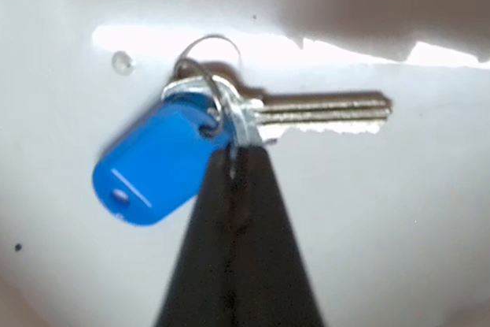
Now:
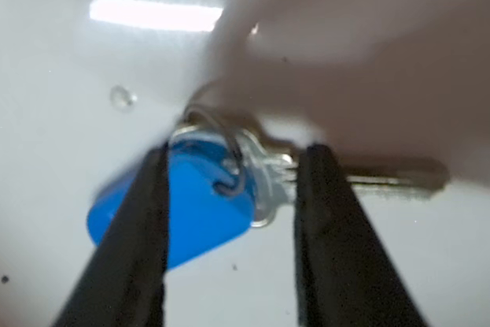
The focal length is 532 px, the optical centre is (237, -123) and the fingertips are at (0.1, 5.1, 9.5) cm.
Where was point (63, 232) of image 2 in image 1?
[71, 194]
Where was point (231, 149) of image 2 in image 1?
[214, 98]
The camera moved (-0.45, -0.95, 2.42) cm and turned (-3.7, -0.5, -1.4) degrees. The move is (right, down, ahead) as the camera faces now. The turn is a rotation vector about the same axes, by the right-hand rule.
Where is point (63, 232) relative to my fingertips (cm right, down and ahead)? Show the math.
In image 1: (71, 194)
Lens distortion: small
Without the rotation = (71, 194) rotated by (3.7, 0.5, 1.4) degrees = (75, 144)
Parallax in y = 144 − 232 = -88 px
Pixels from centre = 144 − (-123) = 267 px
Depth = (focal length × move down − pixels from centre × move ahead) ÷ parallax = (532 × (-0.95) − 267 × 2.42) ÷ (-88) = (-505.4 − 646.14) ÷ (-88) = -1151.54 ÷ (-88) = 13.1 cm
Right of the camera ≈ -4.3 cm
Down from the camera ≈ 8.2 cm
From the fingertips = (right, down, depth) − fingertips = (-4.3, 8.2, 13.1) − (0.1, 5.1, 9.5) = (-4.4, 3.1, 3.6) cm
If I closed now, would that point be between the fingertips? no
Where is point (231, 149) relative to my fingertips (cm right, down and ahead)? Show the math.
In image 1: (214, 98)
Lens distortion: small
Without the rotation = (214, 98) rotated by (3.7, 0.5, 1.4) degrees = (214, 58)
Parallax in y = 58 − 149 = -91 px
Pixels from centre = 58 − (-123) = 181 px
Depth = (focal length × move down − pixels from centre × move ahead) ÷ parallax = (532 × (-0.95) − 181 × 2.42) ÷ (-91) = (-505.4 − 438.02) ÷ (-91) = -943.42 ÷ (-91) = 10.4 cm
Right of the camera ≈ -0.1 cm
Down from the camera ≈ 5.0 cm
From the fingertips = (right, down, depth) − fingertips = (-0.1, 5.0, 10.4) − (0.1, 5.1, 9.5) = (-0.2, -0.1, 0.9) cm
If I closed now, would that point be between the fingertips? maybe
